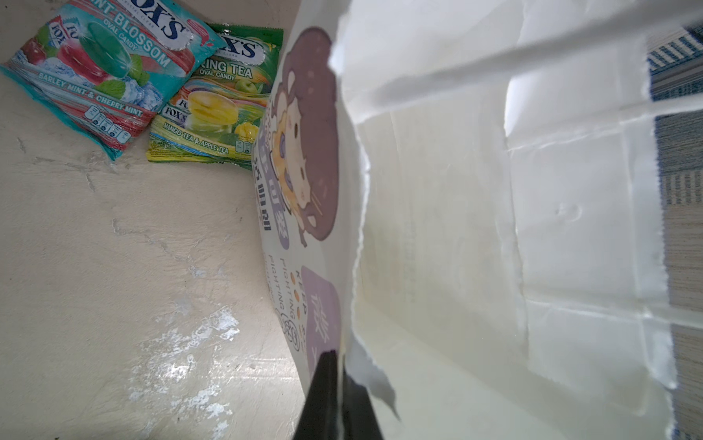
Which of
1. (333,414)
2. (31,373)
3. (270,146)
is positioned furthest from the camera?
(31,373)

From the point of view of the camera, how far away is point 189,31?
0.255 m

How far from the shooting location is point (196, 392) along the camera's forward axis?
0.280m

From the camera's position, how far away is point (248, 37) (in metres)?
0.305

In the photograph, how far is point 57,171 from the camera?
0.803 feet

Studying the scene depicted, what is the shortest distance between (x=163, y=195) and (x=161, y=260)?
0.218 ft

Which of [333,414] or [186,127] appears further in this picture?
[186,127]

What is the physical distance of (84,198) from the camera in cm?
25.2

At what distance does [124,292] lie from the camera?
0.853 feet

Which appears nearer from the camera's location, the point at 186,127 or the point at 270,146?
the point at 270,146

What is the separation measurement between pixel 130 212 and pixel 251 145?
5.61 inches

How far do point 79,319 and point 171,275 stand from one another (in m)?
0.086

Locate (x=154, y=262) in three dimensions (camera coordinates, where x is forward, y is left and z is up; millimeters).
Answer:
(272, 212, -43)

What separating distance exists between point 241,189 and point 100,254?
0.151m

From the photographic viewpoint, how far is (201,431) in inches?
10.99

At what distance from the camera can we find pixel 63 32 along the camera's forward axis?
0.231m

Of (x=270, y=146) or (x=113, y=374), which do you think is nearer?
(x=270, y=146)

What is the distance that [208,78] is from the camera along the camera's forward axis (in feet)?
0.912

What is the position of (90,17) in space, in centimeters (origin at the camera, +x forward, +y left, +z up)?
(23.6, 25.2, 18.2)

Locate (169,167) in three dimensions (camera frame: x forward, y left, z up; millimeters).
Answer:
(282, 204, 55)

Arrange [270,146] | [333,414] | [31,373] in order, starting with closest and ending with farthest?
1. [333,414]
2. [270,146]
3. [31,373]

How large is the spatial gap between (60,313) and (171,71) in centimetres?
24.6

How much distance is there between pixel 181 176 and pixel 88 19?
0.156 metres
